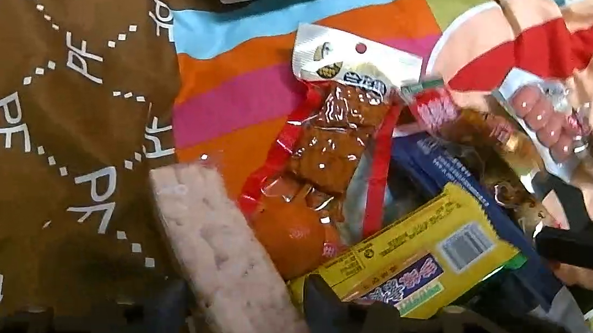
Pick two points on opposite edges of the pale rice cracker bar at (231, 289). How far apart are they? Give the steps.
Real span ≈ 3.6 cm
Opposite edges: (195, 311), (273, 264)
Apparent span = √((273 − 195)² + (311 − 264)²) = 91 px
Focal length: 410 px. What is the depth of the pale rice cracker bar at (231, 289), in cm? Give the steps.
Depth = focal length × real span ÷ apparent span = 410 × 3.6 ÷ 91 = 16.2 cm
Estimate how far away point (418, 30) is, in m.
0.264
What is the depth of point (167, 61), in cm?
25.6
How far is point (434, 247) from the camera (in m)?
0.169
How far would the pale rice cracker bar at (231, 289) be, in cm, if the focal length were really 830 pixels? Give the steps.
Depth = focal length × real span ÷ apparent span = 830 × 3.6 ÷ 91 = 32.8 cm
